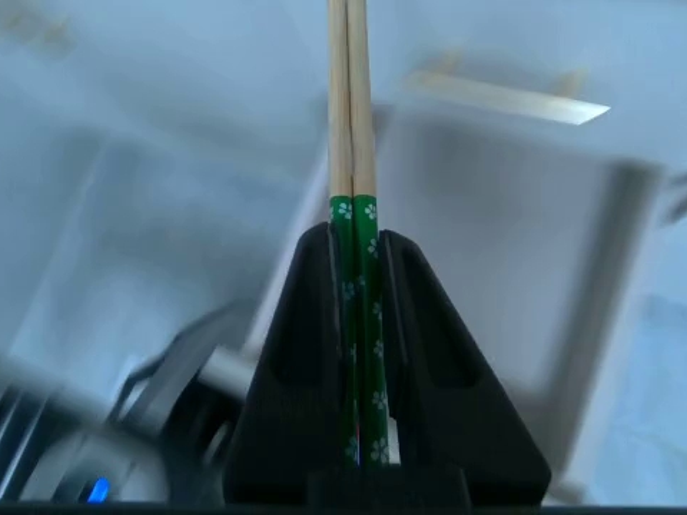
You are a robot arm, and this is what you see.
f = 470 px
Question: Does the point at (490, 293) or the point at (86, 243) sit farther from the camera?
1) the point at (490, 293) 2) the point at (86, 243)
Answer: 2) the point at (86, 243)

Question: Report the depth difference of the point at (171, 182) with respect to the point at (394, 212).
1) 0.48 m 2) 0.25 m
Answer: 1) 0.48 m

Question: the depth at the point at (554, 448)?
1) 0.48 m 2) 0.82 m
Answer: 1) 0.48 m

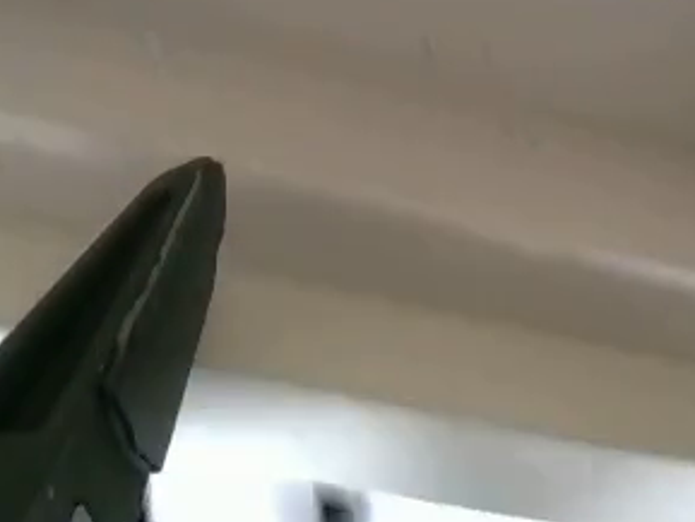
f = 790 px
Question: the depth at the point at (472, 51)?
1) 0.25 m 2) 0.52 m 3) 0.12 m
Answer: 1) 0.25 m

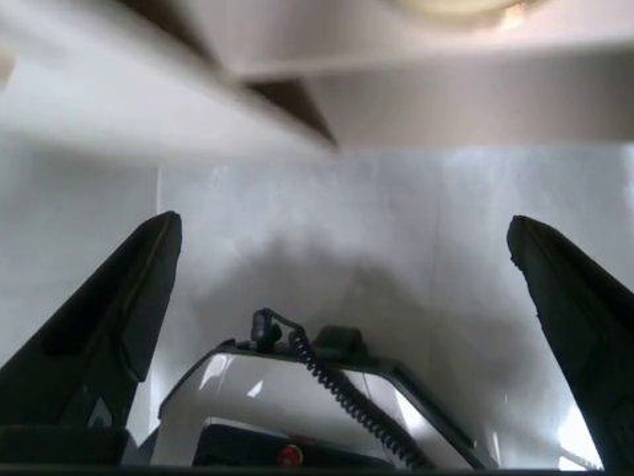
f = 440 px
Question: the depth at the point at (273, 349)?
1) 1.11 m 2) 0.55 m
Answer: 2) 0.55 m

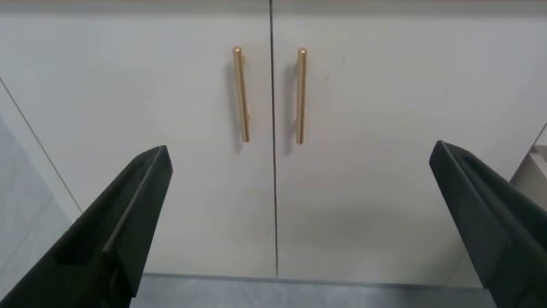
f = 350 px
Question: the depth at the point at (451, 67)?
1) 0.12 m 2) 0.44 m 3) 0.06 m 4) 0.22 m
Answer: 2) 0.44 m

